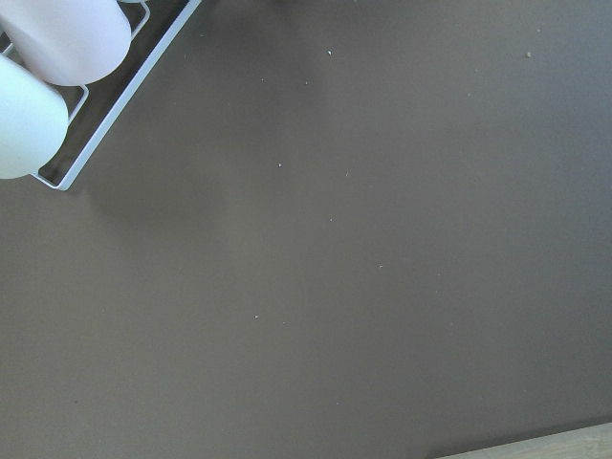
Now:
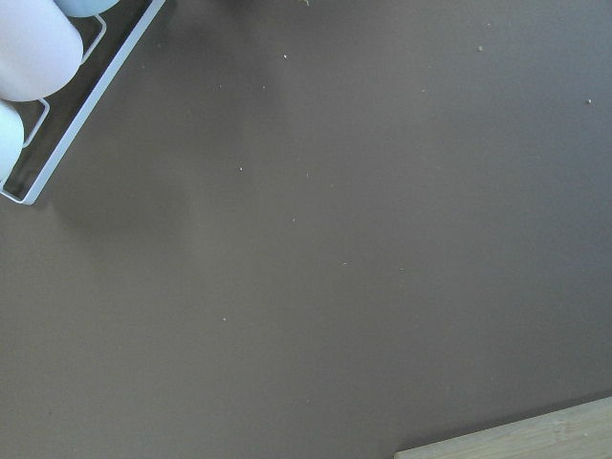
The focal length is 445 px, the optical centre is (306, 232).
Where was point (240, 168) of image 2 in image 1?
[279, 164]
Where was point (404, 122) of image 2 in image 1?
[448, 125]
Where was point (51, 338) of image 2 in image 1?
[79, 327]
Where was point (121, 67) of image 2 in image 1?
[163, 54]
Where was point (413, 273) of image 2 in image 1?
[450, 279]
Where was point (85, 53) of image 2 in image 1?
[127, 38]
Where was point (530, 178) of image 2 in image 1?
[573, 188]
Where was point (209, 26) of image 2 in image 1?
[254, 17]
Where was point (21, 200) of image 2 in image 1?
[56, 185]
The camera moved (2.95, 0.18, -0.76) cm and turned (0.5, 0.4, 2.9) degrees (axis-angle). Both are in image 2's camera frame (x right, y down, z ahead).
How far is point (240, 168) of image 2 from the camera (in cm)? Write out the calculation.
Match in image 1: (279, 164)
Lens distortion: small
Without the rotation = (279, 164) rotated by (-0.5, -0.4, -2.9) degrees = (273, 169)
Disparity in x = 273 - 240 = 33 px
Pixels from centre = 273 - 306 = -33 px
Depth = (focal length · move right - pixels from centre · move ahead) / disparity = (445 · 2.95 - (-33) · (-0.76)) / 33 = (1312.75 - 25.08) / 33 = 1287.67 / 33 = 39.0 cm
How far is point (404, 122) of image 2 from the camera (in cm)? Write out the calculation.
Match in image 1: (448, 125)
Lens distortion: small
Without the rotation = (448, 125) rotated by (-0.5, -0.4, -2.9) degrees = (439, 122)
Disparity in x = 439 - 404 = 35 px
Pixels from centre = 439 - 306 = 133 px
Depth = (focal length · move right - pixels from centre · move ahead) / disparity = (445 · 2.95 - 133 · (-0.76)) / 35 = (1312.75 - (-101.08)) / 35 = 1413.83 / 35 = 40.4 cm
